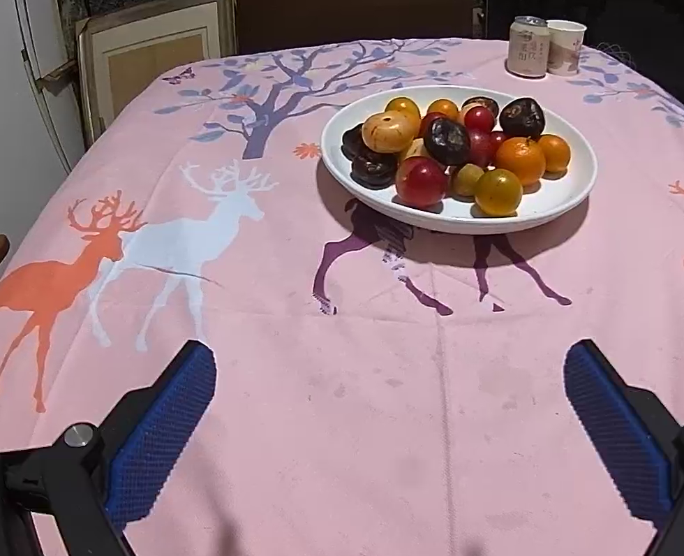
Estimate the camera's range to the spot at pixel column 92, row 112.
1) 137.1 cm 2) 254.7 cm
1)
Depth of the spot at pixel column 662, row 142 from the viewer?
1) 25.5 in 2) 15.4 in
2)
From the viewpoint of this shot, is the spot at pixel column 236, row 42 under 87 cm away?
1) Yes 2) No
2)
